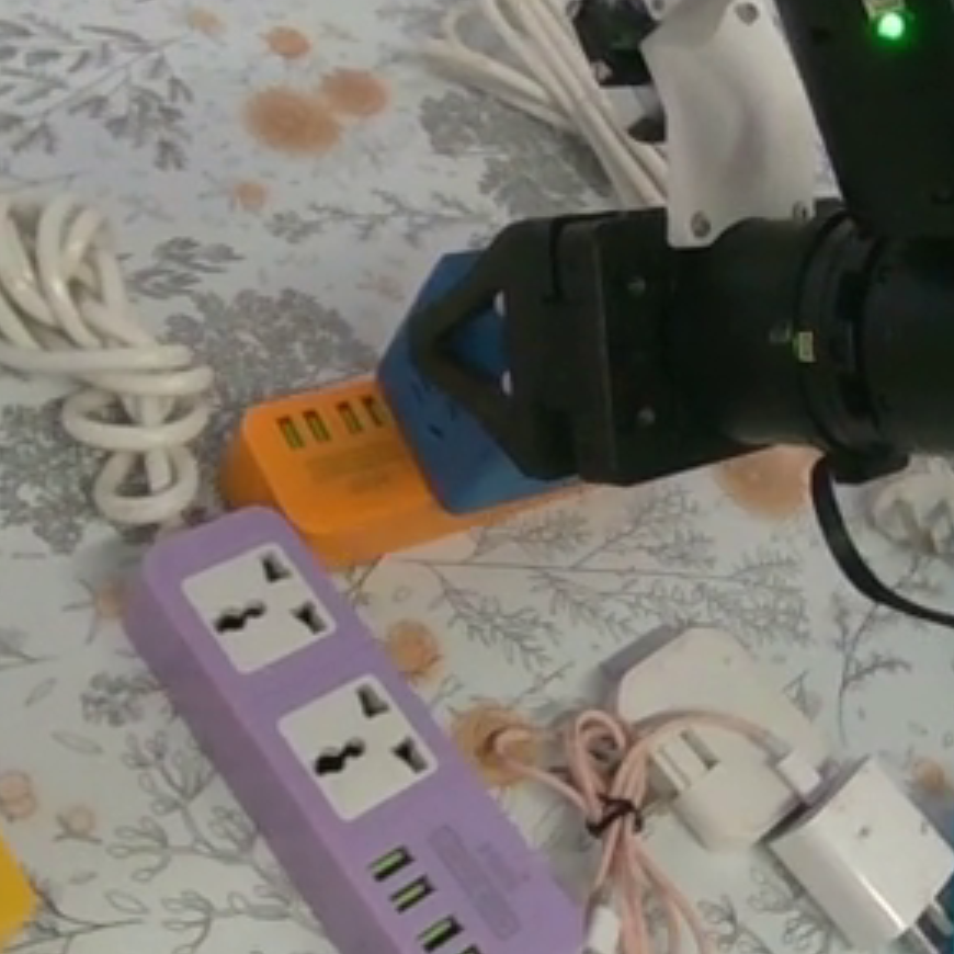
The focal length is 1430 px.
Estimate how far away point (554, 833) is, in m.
0.426
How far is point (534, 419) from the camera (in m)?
0.367
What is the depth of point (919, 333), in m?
0.298
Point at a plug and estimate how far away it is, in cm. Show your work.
Pixel: (863, 850)
Edge pixels: (817, 795), (919, 915)
Apparent size = sqrt((919 - 817)^2 + (915 - 795)^2) = 157 px
Actual size: about 4.5 cm
Depth = focal length * actual size / apparent size = 1430 * 4.5 / 157 = 41.0 cm
